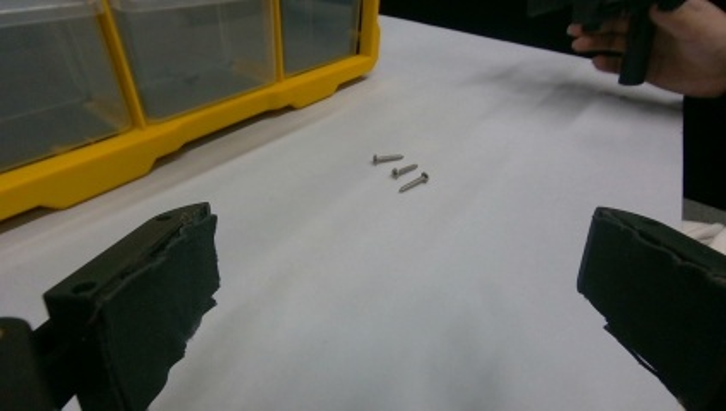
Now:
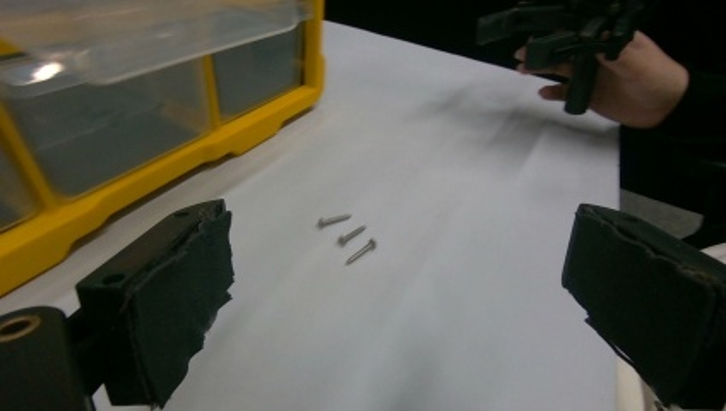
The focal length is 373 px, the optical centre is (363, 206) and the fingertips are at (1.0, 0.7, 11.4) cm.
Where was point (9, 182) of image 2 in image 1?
[111, 95]
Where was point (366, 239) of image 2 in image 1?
[419, 173]
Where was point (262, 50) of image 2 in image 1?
[322, 25]
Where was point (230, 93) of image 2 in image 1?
[292, 53]
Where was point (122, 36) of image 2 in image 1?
out of view
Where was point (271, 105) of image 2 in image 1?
[329, 67]
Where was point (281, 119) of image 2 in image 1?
[338, 81]
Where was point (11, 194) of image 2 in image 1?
[109, 112]
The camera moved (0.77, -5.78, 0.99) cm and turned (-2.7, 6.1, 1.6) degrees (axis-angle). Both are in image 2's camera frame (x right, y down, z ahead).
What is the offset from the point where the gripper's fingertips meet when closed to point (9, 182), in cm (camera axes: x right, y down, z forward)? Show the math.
Same point in image 1: (111, 95)
Lens distortion: small
Corrected for the turn = (111, 95) rotated by (2.7, -6.1, -1.6) degrees = (40, 74)
Disparity in y = 74 - 182 = -108 px
Pixels from centre = 74 - 206 = -132 px
Depth = (focal length * move down - pixels from centre * move ahead) / disparity = (373 * (-5.78) - (-132) * 0.99) / (-108) = (-2155.94 - (-130.68)) / (-108) = -2025.26 / (-108) = 18.8 cm
Right of the camera: about -18.0 cm
Down from the camera: about -1.2 cm
From the fingertips = (right, down, depth) - fingertips = (-18.0, -1.2, 18.8) - (1.0, 0.7, 11.4) = (-19.0, -1.9, 7.4) cm
Between the fingers? no
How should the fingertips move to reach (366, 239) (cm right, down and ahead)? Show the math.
Same point in image 1: (419, 173)
Lens distortion: small
Corrected for the turn = (419, 173) rotated by (2.7, -6.1, -1.6) degrees = (378, 155)
Disparity in y = 155 - 239 = -84 px
Pixels from centre = 155 - 206 = -51 px
Depth = (focal length * move down - pixels from centre * move ahead) / disparity = (373 * (-5.78) - (-51) * 0.99) / (-84) = (-2155.94 - (-50.49)) / (-84) = -2105.45 / (-84) = 25.1 cm
Right of the camera = (x - centre x) * depth / focal length = (366 - 363) * 25.1 / 373 = 0.2 cm
Down from the camera = (y - centre y) * depth / focal length = (239 - 206) * 25.1 / 373 = 2.2 cm
From the fingertips = (right, down, depth) - fingertips = (0.2, 2.2, 25.1) - (1.0, 0.7, 11.4) = (-0.8, 1.5, 13.7) cm
Between the fingers? no
